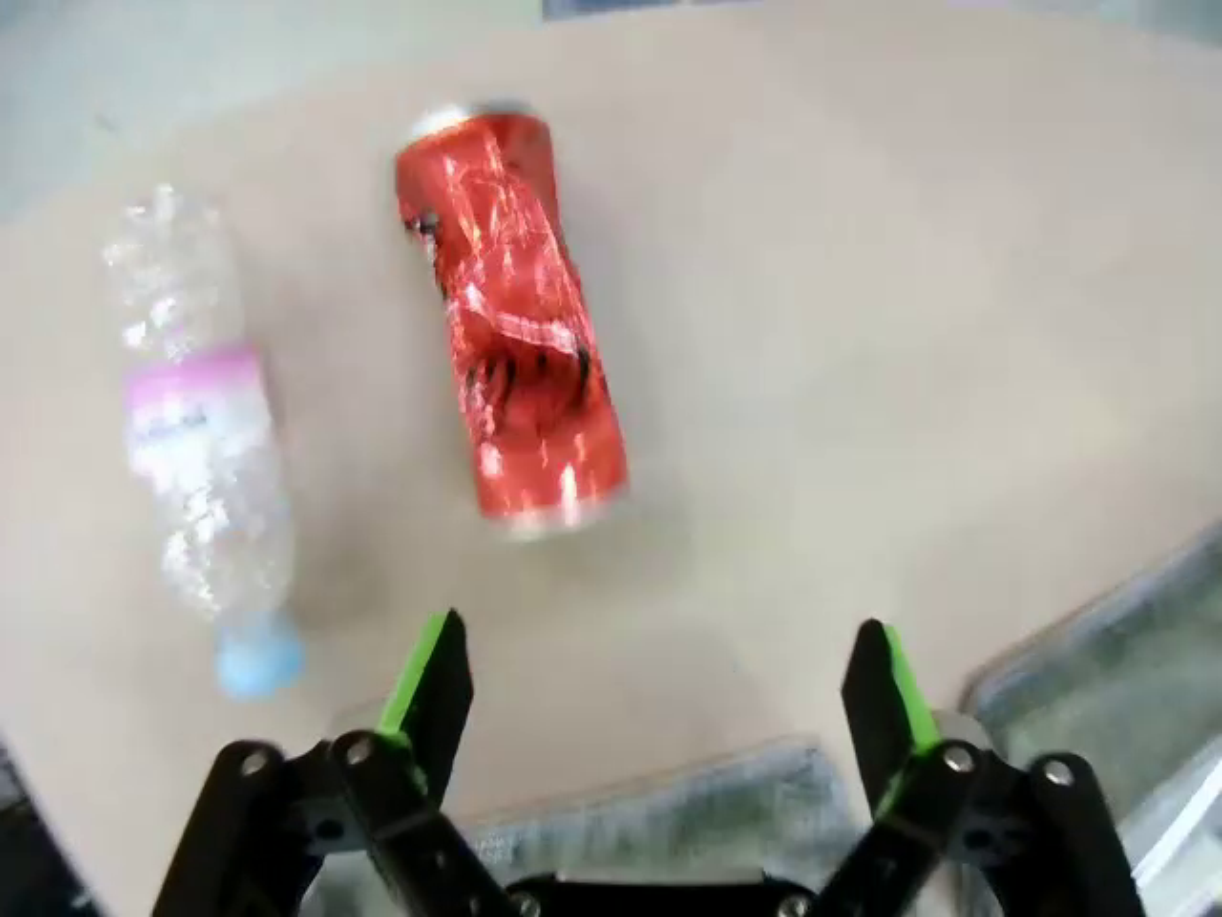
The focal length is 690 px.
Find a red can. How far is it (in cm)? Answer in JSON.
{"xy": [472, 172], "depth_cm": 18.8}
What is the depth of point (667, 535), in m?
0.262
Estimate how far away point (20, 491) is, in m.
0.226
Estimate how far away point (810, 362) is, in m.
0.258
